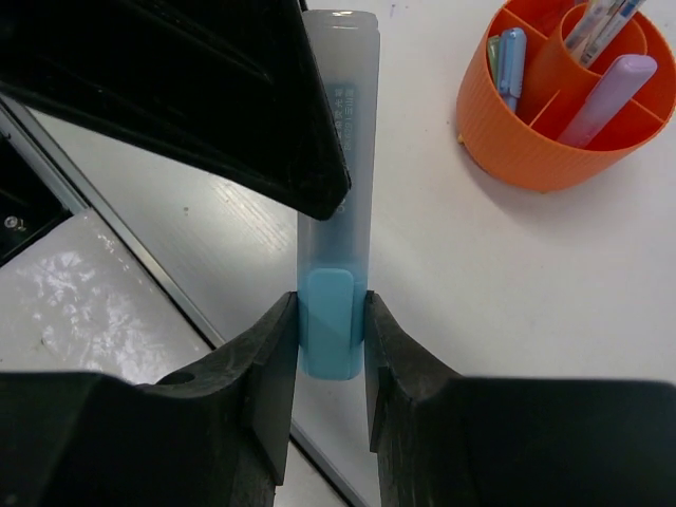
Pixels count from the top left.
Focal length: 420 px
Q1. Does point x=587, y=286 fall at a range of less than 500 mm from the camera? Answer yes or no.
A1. yes

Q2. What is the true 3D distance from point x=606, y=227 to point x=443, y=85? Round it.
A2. Straight line: 20 cm.

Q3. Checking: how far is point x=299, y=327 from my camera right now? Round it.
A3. That's 14 cm.

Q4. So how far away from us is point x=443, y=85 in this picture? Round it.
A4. Somewhere near 40 cm.

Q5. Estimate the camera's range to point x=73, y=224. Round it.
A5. Looks like 34 cm.

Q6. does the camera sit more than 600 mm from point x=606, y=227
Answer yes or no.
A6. no

